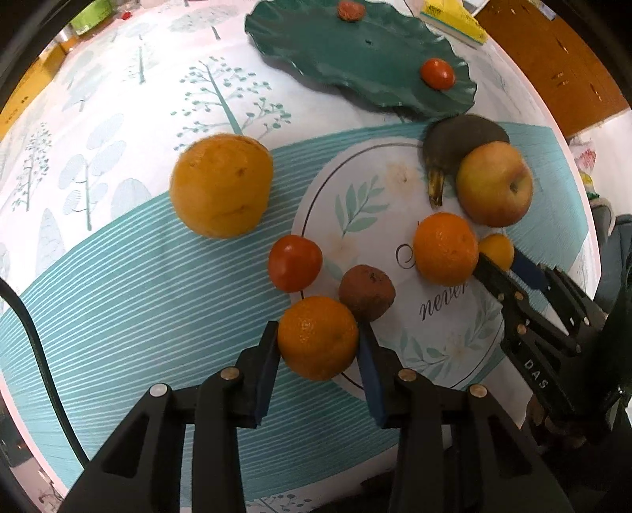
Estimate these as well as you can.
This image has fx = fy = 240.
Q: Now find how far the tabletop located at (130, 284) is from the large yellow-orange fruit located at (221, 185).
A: 3.7 inches
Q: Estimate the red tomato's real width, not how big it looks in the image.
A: 1.1 inches
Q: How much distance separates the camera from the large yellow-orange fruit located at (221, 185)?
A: 3.6 inches
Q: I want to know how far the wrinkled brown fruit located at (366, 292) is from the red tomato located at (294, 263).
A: 1.5 inches
